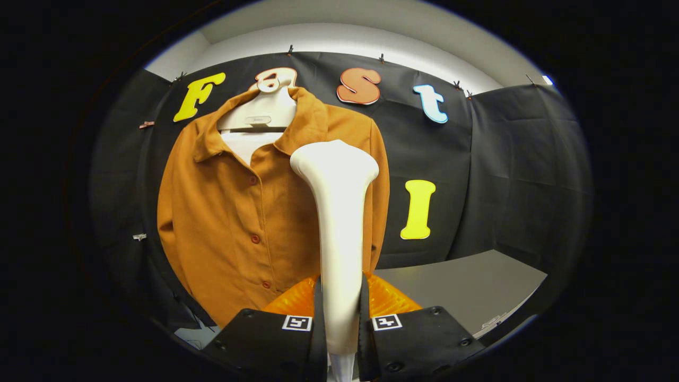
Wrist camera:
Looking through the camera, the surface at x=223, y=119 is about 22 cm away.
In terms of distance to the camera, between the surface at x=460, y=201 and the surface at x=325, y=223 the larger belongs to the surface at x=460, y=201.
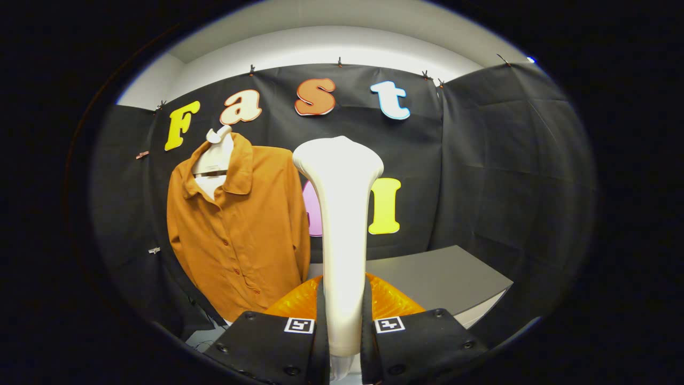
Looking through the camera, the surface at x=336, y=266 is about 11 cm away.
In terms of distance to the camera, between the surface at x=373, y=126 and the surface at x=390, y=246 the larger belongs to the surface at x=390, y=246.
